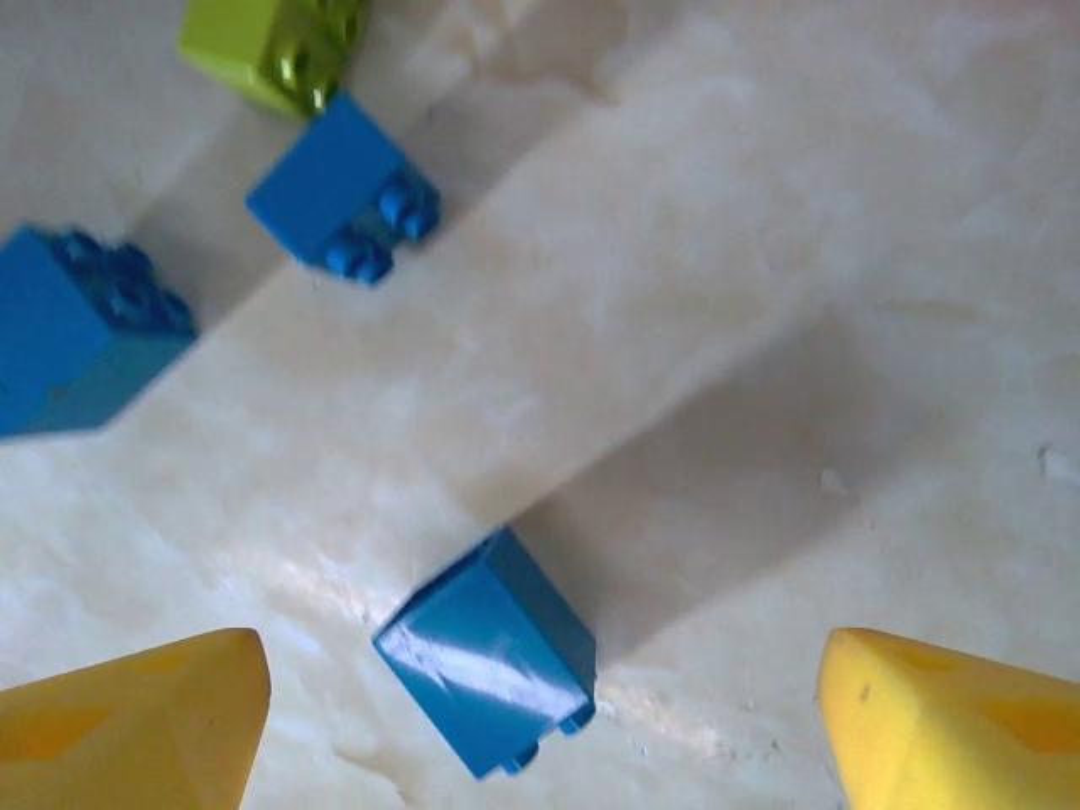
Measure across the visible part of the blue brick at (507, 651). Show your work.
Physical size: about 4.1 cm
Edges: (428, 714), (567, 605)
Apparent size = sqrt((567 - 428)^2 + (714 - 605)^2) = 177 px
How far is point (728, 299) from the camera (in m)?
0.16
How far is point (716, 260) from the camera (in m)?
0.16
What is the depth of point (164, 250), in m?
0.17
